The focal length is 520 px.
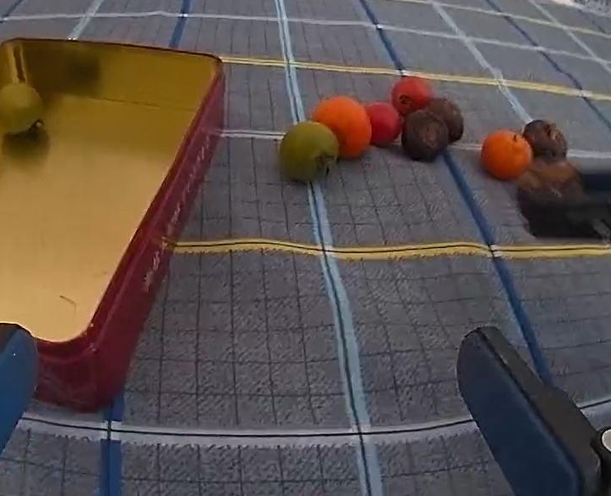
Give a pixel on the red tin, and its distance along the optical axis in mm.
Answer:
(150,233), 220 mm

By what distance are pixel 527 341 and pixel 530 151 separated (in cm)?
15.4

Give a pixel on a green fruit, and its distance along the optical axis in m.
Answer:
(309,152), 0.307 m

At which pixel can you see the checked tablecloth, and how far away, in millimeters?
[414,326], 256 millimeters

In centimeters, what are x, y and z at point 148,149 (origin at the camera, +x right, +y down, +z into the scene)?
(-10.3, -6.4, 32.8)

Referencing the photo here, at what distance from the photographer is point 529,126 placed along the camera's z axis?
14.72 inches

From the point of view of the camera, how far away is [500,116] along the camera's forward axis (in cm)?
41.9

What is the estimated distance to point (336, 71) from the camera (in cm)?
43.6

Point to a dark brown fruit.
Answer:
(550, 182)

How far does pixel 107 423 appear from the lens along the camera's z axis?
201 millimetres

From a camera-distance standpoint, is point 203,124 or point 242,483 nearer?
point 242,483

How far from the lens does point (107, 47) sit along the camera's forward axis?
329mm

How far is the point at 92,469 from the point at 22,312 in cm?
9.0

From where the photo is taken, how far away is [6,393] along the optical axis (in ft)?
0.282

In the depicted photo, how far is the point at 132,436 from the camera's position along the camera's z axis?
0.652 feet

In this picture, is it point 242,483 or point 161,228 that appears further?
point 161,228

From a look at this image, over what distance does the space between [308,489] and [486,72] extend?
1.409ft

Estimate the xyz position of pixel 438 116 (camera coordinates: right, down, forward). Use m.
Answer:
(0.097, -0.092, 0.359)

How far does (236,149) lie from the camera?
342mm

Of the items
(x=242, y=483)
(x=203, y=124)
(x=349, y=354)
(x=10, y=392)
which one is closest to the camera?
(x=10, y=392)

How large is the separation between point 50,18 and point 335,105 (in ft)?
1.159
